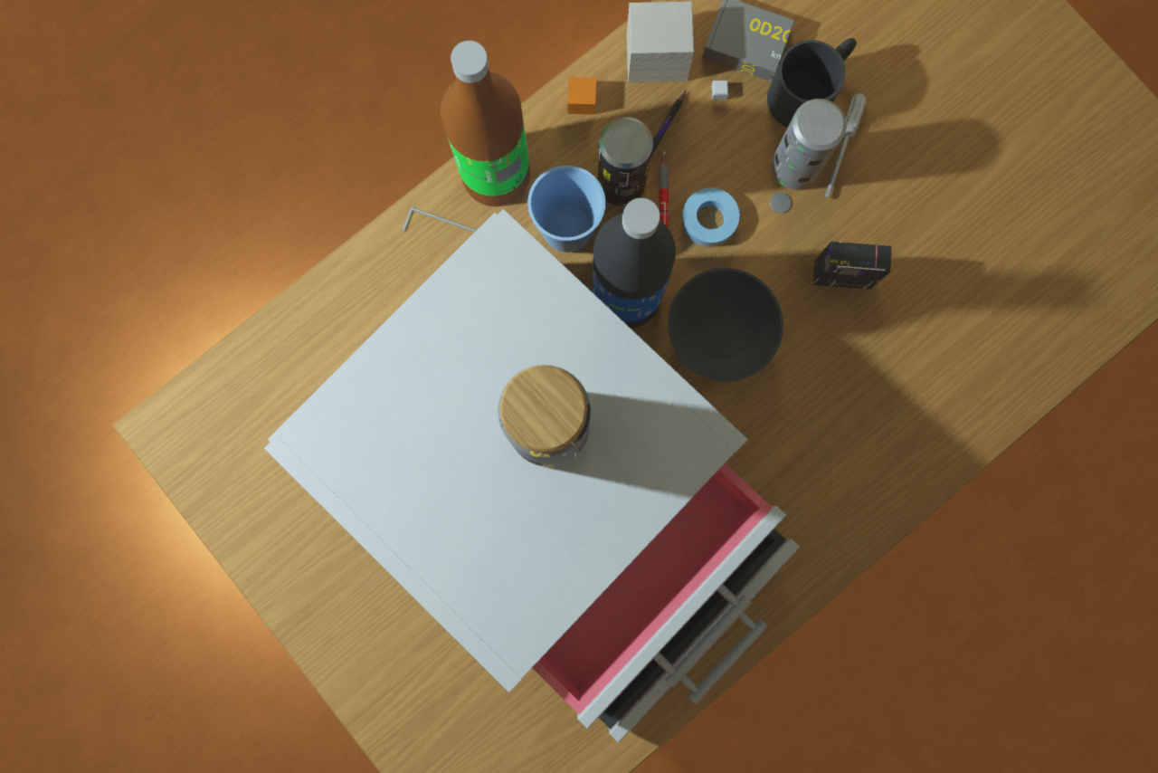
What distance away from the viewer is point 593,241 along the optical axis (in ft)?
4.018

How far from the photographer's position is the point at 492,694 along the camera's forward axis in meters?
1.161

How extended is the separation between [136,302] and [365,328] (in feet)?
3.173

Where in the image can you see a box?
(748, 39)

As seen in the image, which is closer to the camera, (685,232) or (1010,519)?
(685,232)

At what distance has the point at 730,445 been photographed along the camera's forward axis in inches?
38.67

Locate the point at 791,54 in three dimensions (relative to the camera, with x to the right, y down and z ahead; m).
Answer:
(0.225, -0.352, 1.191)

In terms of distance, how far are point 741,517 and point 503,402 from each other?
33.3 centimetres

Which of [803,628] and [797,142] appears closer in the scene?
[797,142]

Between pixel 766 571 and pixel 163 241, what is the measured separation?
138.5 centimetres

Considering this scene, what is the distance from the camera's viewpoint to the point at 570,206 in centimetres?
122.6

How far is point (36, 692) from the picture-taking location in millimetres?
1908

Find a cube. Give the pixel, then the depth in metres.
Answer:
(582, 95), 1.215 metres

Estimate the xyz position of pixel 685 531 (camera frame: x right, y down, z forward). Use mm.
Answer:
(101, 138, 1067)

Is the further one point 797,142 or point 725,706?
point 725,706

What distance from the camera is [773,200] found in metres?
1.228

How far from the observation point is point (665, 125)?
123.4 centimetres

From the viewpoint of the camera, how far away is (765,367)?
120.6 centimetres

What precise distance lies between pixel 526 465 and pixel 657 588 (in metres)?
0.189
